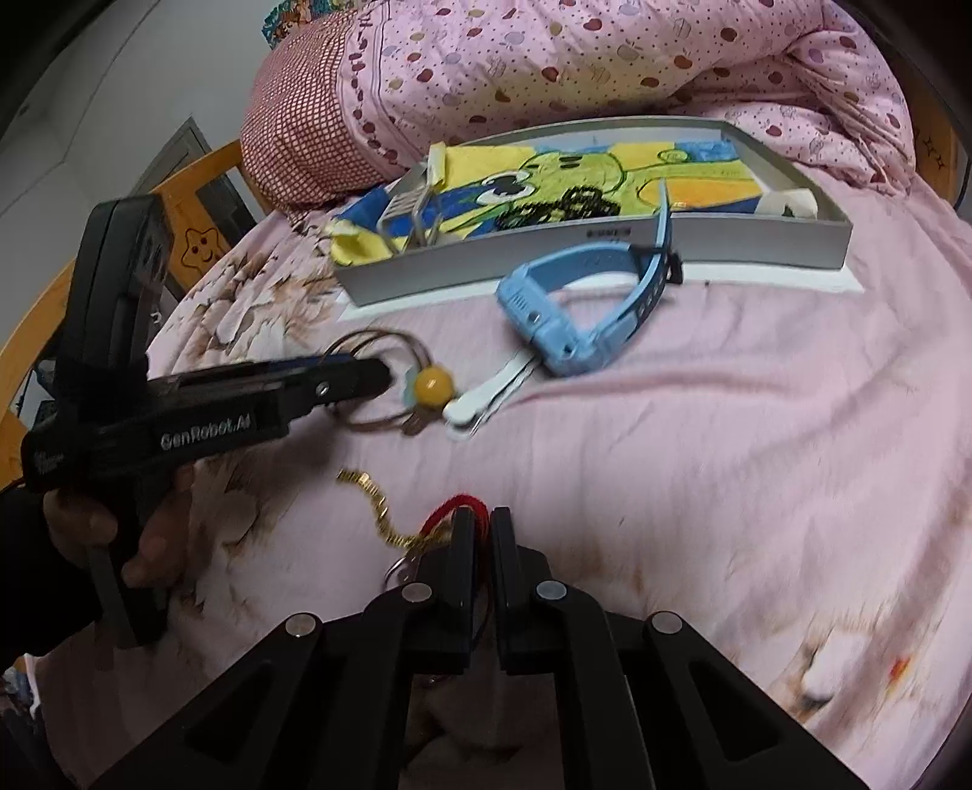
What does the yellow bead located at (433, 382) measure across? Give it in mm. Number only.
17
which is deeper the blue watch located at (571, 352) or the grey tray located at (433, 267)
grey tray
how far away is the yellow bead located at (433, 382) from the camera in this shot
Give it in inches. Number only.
6.0
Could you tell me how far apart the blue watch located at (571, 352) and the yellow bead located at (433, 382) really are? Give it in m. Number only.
0.057
